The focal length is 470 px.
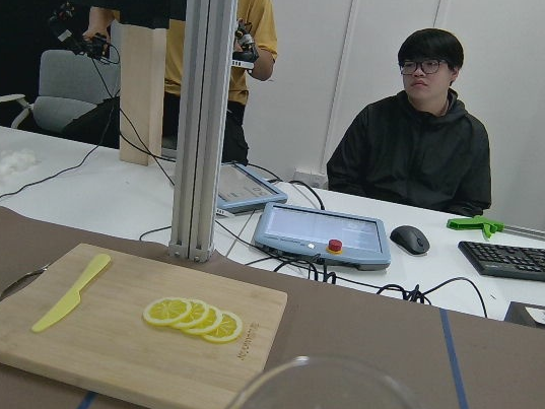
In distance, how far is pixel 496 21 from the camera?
2.261 metres

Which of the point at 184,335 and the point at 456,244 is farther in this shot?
the point at 456,244

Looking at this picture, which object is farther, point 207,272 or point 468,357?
point 207,272

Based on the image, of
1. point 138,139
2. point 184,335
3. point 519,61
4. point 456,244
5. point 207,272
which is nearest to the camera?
point 184,335

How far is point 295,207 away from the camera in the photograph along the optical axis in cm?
118.9

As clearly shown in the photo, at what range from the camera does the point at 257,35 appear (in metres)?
1.685

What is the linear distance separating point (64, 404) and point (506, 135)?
2.515 m

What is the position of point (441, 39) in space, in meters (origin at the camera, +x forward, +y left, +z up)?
(1.409, -0.517, 0.505)

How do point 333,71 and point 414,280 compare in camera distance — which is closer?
point 414,280

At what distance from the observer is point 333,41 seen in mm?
2416

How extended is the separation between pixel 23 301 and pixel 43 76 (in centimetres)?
221.4

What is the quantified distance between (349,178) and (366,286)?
786mm

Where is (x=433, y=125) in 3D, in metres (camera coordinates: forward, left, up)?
(1.542, -0.535, 0.263)

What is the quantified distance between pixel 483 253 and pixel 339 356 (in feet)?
2.259

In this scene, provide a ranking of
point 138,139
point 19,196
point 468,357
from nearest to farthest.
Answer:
point 468,357
point 19,196
point 138,139

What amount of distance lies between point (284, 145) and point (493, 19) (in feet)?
4.056

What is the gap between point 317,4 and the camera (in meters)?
2.360

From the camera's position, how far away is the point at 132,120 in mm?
1371

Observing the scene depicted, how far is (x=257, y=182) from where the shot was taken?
1.320 meters

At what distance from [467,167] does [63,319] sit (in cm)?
134.9

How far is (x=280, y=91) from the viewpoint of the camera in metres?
2.558

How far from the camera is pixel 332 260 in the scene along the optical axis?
992mm

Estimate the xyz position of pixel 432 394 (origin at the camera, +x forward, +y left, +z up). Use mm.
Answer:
(557, -189, -223)
